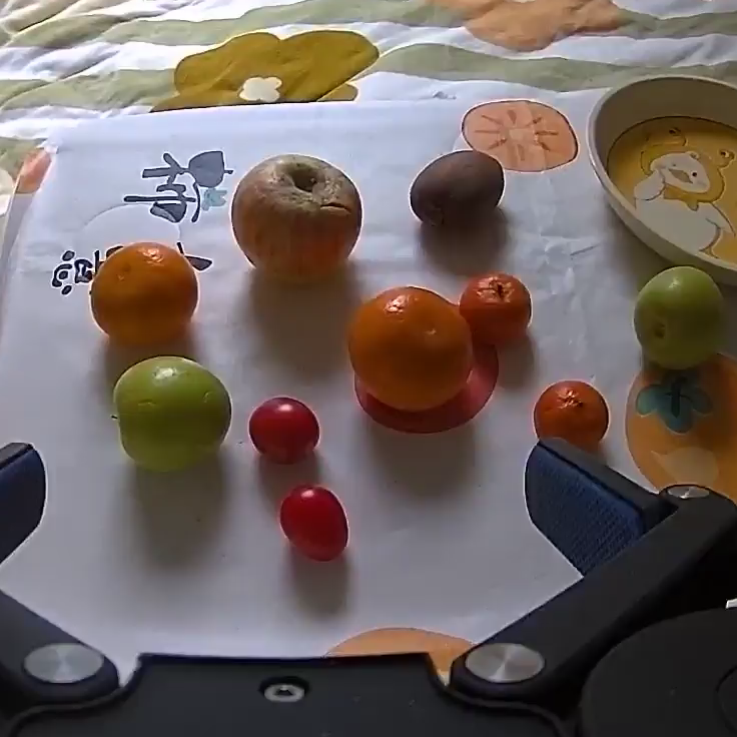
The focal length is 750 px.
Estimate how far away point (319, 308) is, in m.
0.42
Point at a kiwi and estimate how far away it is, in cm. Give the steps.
Pixel: (455, 187)
Opposite edges: (433, 161), (483, 220)
Size in pixels = sqrt((483 - 433)**2 + (220 - 161)**2) = 77 px
Physical size ~ 4.7 cm
Distance = focal length * physical size / size in pixels = 750 * 4.7 / 77 = 45.8 cm
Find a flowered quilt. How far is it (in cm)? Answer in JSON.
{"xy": [197, 7], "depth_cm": 106.8}
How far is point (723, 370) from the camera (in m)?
0.37
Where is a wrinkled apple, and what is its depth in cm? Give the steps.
Pixel: (294, 217)
Opposite edges: (231, 218), (361, 218)
Size in pixels = 361 - 231 = 130 px
Physical size ~ 7.1 cm
Distance = focal length * physical size / size in pixels = 750 * 7.1 / 130 = 41.0 cm
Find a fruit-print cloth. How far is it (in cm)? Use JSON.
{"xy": [398, 147], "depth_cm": 51.5}
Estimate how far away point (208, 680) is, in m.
0.06
